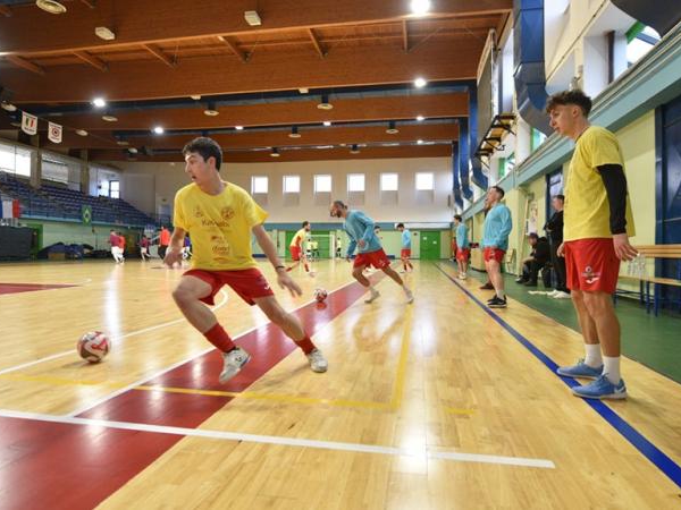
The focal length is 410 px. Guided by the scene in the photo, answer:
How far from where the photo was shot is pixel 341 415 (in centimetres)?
238

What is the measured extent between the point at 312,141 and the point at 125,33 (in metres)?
14.6

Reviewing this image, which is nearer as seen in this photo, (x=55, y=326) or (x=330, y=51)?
(x=55, y=326)

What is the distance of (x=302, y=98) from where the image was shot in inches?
743

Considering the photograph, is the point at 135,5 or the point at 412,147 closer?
the point at 135,5

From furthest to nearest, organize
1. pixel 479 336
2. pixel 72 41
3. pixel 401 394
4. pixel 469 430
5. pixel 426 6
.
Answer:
pixel 72 41 → pixel 426 6 → pixel 479 336 → pixel 401 394 → pixel 469 430

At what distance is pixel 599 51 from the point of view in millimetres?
7856

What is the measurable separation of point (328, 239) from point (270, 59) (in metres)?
20.0

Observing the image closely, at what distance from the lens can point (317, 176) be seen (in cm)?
3311

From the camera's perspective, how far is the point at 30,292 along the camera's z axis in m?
8.45

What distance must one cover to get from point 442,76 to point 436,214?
17.3m

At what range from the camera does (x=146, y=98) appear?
56.0ft

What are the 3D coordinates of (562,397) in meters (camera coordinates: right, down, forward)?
(1.45, 0.93, 2.65)

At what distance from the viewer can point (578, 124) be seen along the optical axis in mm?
2778

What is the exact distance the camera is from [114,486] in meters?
1.65

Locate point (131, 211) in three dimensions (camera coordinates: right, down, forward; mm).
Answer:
(-16940, -3553, 34123)

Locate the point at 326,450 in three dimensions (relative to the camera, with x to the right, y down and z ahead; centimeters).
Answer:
(-6, 92, 195)

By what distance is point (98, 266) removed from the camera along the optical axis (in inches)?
751

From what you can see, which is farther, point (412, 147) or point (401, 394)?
point (412, 147)

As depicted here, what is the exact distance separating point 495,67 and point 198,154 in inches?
488

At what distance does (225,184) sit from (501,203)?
17.4 feet

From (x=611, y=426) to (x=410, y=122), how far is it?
75.8 ft

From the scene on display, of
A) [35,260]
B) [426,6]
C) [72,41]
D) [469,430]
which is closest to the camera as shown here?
[469,430]
